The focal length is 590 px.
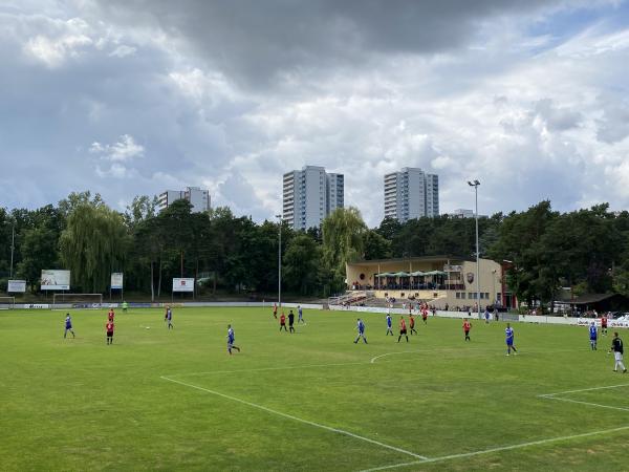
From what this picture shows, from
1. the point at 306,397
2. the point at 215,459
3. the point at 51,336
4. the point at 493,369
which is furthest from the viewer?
the point at 51,336

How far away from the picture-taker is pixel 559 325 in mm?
59812

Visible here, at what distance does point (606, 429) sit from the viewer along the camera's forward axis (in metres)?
15.9

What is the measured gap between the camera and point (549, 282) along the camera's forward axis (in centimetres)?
7575

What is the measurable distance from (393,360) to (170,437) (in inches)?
671

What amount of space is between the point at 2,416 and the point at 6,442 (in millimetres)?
3004

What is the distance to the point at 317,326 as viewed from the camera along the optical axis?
5456 centimetres

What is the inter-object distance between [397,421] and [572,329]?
43.4 metres

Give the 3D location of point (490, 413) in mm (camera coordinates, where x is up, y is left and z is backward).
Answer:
(-5281, -5219, -17578)

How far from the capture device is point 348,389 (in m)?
21.5

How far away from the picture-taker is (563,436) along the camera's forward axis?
15.1 metres

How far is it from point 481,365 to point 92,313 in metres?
63.2

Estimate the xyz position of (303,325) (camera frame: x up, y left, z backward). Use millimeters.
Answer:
(-8426, 1035, -55594)

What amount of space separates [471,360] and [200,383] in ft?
47.7

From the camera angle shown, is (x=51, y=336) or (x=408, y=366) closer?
(x=408, y=366)

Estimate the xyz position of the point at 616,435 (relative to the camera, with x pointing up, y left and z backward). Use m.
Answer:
(-5.13, -7.77, -15.20)

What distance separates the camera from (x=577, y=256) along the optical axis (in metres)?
76.7

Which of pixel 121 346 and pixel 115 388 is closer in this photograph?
pixel 115 388

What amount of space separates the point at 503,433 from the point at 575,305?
69821 millimetres

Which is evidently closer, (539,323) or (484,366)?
(484,366)

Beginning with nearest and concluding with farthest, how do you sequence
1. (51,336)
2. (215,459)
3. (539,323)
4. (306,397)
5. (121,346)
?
(215,459), (306,397), (121,346), (51,336), (539,323)

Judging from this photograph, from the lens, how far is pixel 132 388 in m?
21.2

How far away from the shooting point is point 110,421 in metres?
16.3
